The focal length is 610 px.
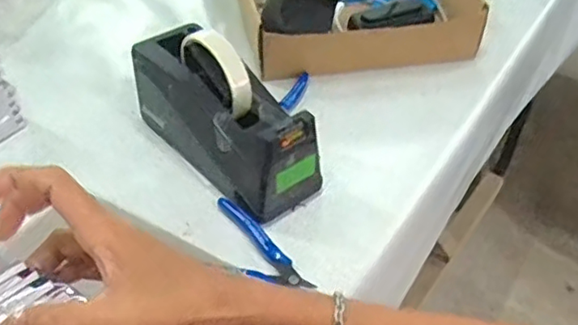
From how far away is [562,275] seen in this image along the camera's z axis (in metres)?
1.456

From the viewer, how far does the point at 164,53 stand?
56.7cm

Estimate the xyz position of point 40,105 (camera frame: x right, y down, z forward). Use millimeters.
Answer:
(-259, -59, 631)

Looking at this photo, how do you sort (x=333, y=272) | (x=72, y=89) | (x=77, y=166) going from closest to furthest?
(x=333, y=272), (x=77, y=166), (x=72, y=89)

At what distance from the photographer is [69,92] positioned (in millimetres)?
655

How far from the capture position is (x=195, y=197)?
1.808ft

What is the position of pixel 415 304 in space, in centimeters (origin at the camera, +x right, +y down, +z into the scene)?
(26.1, 29.3, 125.1)

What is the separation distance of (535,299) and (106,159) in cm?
117.0

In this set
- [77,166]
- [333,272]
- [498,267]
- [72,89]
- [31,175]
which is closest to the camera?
[31,175]

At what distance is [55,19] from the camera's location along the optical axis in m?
0.752

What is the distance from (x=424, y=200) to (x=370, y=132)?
0.100 meters

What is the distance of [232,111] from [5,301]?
0.267 m

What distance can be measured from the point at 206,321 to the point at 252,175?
20.4cm

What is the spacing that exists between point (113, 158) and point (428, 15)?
16.58 inches

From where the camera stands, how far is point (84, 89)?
0.666m

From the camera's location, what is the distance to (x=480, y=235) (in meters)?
1.475

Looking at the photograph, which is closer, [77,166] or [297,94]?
[77,166]

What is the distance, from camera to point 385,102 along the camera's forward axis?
66.8cm

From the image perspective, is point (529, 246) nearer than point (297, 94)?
No

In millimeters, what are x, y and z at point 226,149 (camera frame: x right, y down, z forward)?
(-54, -11, 518)

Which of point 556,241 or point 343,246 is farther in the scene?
point 556,241

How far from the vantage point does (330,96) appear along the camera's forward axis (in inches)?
26.15
